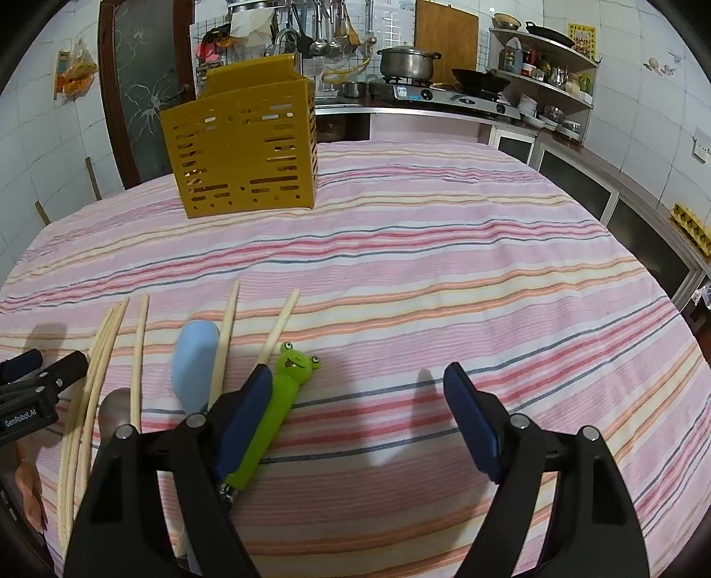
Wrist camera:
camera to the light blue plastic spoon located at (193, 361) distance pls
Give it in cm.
about 13.2 cm
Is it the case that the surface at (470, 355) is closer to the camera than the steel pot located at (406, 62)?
yes
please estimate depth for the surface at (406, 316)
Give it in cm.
about 16.5 cm
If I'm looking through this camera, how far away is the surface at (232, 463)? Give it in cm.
about 6.5 cm
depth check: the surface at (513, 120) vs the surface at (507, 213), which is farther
the surface at (513, 120)
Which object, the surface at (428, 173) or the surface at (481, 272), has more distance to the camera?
the surface at (428, 173)
